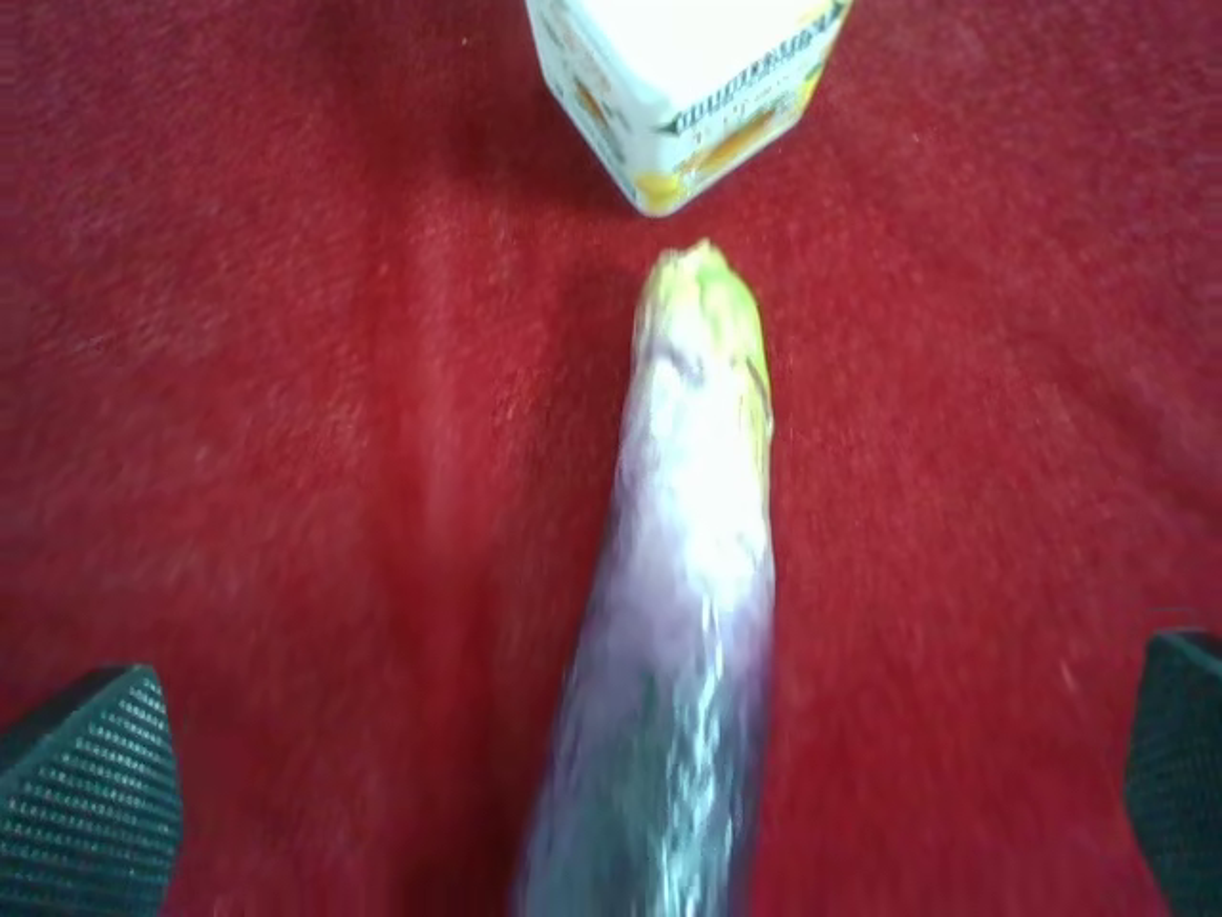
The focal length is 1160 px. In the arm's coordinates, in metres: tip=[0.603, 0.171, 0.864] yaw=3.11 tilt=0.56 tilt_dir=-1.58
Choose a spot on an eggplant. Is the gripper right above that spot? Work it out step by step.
Eggplant: pixel (676, 629)
Spot straight below the gripper: (646, 692)
Gap right in the picture ~ 0.006 m
Gap up in the picture ~ 0.010 m
Picture right, in the arm's axes = (cos(yaw), sin(yaw)) = (cos(3.11), sin(3.11)) = (-1.000, 0.032)
Picture up, in the arm's axes = (-sin(yaw), cos(yaw)) = (-0.032, -1.000)
Move = gap right * picture right + gap up * picture up = 0.006 * (-1.000, 0.032) + 0.010 * (-0.032, -1.000) = (-0.006, -0.010) m
Target = tip + move = (0.603, 0.171) + (-0.006, -0.010) = (0.597, 0.161) m
Length of the move = sqrt((-0.006)**2 + (-0.010)**2) = 0.012 m
Lined up (within 0.02 m)? 0.012 < 0.02, so yes
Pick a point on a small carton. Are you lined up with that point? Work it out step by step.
Small carton: pixel (688, 86)
Spot straight below the gripper: (646, 692)
Gap right in the picture ~ 0.008 m
Gap up in the picture ~ 0.087 m
Picture right, in the arm's axes = (cos(yaw), sin(yaw)) = (cos(3.11), sin(3.11)) = (-1.000, 0.032)
Picture up, in the arm's axes = (-sin(yaw), cos(yaw)) = (-0.032, -1.000)
Move = gap right * picture right + gap up * picture up = 0.008 * (-1.000, 0.032) + 0.087 * (-0.032, -1.000) = (-0.011, -0.087) m
Target = tip + move = (0.603, 0.171) + (-0.011, -0.087) = (0.592, 0.084) m
Length of the move = sqrt((-0.011)**2 + (-0.087)**2) = 0.088 m
Lined up (within 0.02 m)? 0.088 >= 0.02, so no
